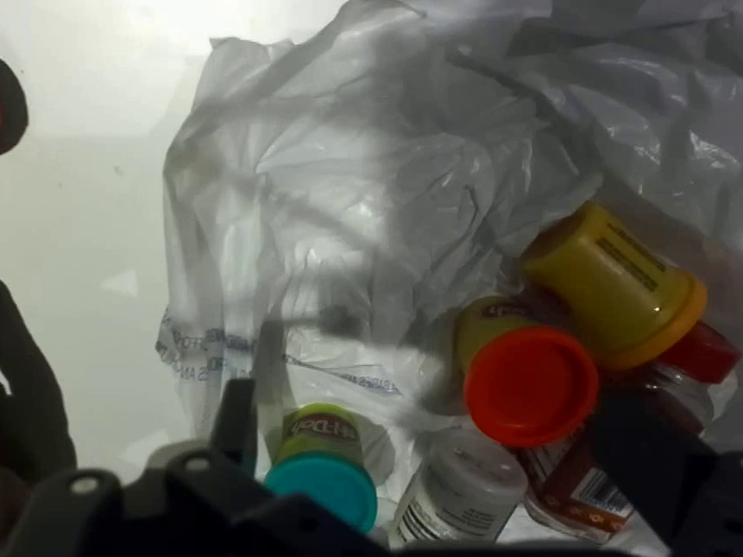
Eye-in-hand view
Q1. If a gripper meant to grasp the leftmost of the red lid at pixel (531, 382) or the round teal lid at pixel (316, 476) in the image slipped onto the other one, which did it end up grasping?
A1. The red lid

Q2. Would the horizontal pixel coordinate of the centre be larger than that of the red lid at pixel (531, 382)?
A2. No

